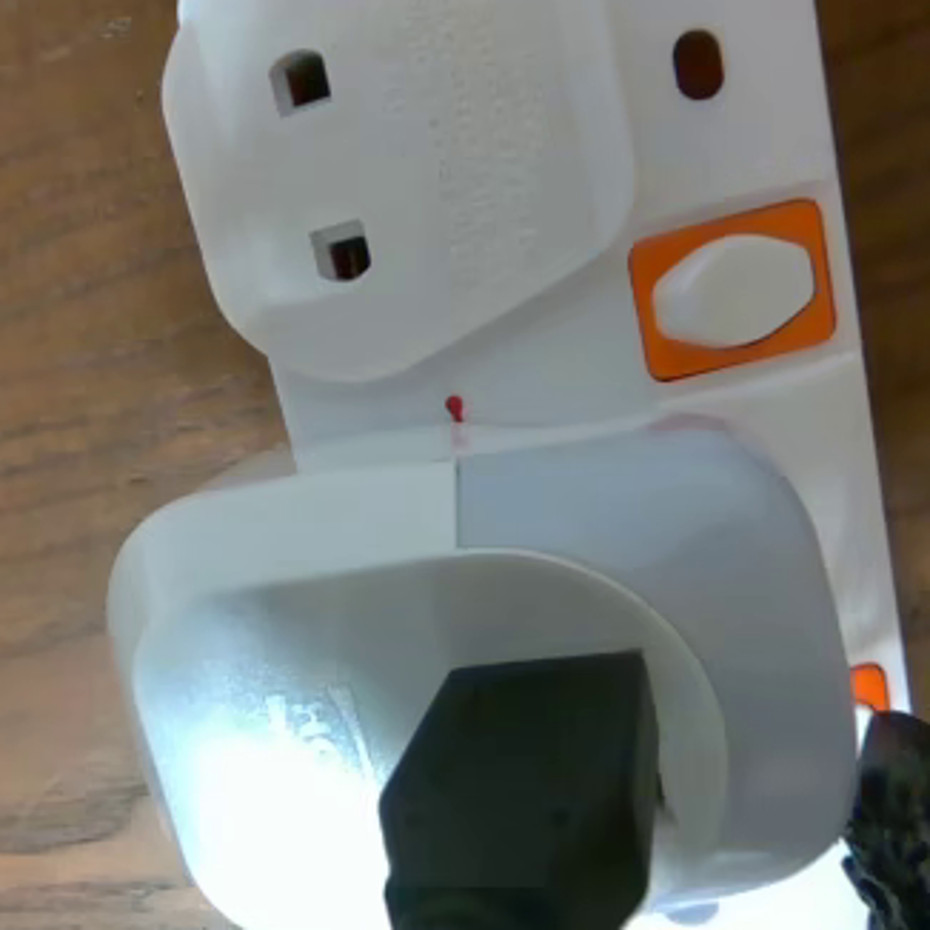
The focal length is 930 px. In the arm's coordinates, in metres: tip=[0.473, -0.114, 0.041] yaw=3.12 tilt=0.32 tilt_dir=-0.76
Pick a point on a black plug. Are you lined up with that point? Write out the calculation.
Black plug: pixel (520, 791)
Going straight down, the gripper lands at: (349, 823)
Error right in the picture: about 0.017 m
Error up in the picture: about 0.023 m
Picture right, in the arm's axes = (cos(yaw), sin(yaw)) = (cos(3.12), sin(3.12)) = (-1.000, 0.022)
Picture up, in the arm's axes = (-sin(yaw), cos(yaw)) = (-0.022, -1.000)
Move = error right * picture right + error up * picture up = 0.017 * (-1.000, 0.022) + 0.023 * (-0.022, -1.000) = (-0.018, -0.023) m
Target = tip + move = (0.473, -0.114) + (-0.018, -0.023) = (0.455, -0.137) m
Distance to move = sqrt((-0.018)^2 + (-0.023)^2) = 0.029 m
Lined up (within 0.02 m)? 0.029 >= 0.02, so no
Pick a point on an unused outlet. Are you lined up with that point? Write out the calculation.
Unused outlet: pixel (343, 255)
Going straight down, the gripper lands at: (349, 823)
Error right in the picture: about -0.007 m
Error up in the picture: about 0.057 m
Picture right, in the arm's axes = (cos(yaw), sin(yaw)) = (cos(3.12), sin(3.12)) = (-1.000, 0.022)
Picture up, in the arm's axes = (-sin(yaw), cos(yaw)) = (-0.022, -1.000)
Move = error right * picture right + error up * picture up = -0.007 * (-1.000, 0.022) + 0.057 * (-0.022, -1.000) = (0.006, -0.057) m
Target = tip + move = (0.473, -0.114) + (0.006, -0.057) = (0.479, -0.171) m
Distance to move = sqrt(0.006^2 + (-0.057)^2) = 0.057 m
Lined up (within 0.02 m)? 0.057 >= 0.02, so no
